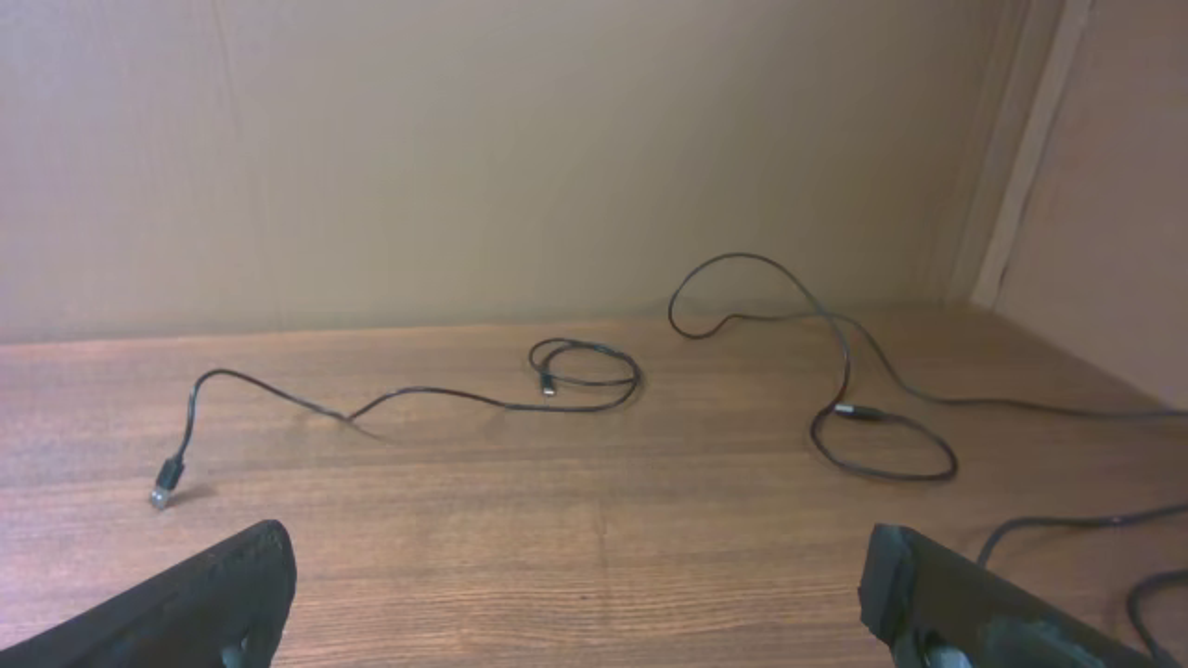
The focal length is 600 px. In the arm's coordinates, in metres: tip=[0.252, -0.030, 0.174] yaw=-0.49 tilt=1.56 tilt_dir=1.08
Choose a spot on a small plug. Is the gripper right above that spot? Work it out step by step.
Small plug: pixel (171, 470)
Spot straight below the gripper: below the image
Error right in the image ≈ -0.267 m
Error up in the image ≈ 0.234 m
Image right, in the arm's axes = (cos(yaw), sin(yaw)) = (cos(-0.49), sin(-0.49)) = (0.882, -0.471)
Image up, in the arm's axes = (-sin(yaw), cos(yaw)) = (0.471, 0.882)
Move = error right × image right + error up × image up = -0.267 × (0.882, -0.471) + 0.234 × (0.471, 0.882) = (-0.125, 0.332) m
Goal = tip + move = (0.252, -0.030) + (-0.125, 0.332) = (0.127, 0.302) m
Distance to move = √((-0.125)² + 0.332²) = 0.355 m
Lined up (within 0.02 m)? 0.355 ≥ 0.02, so no
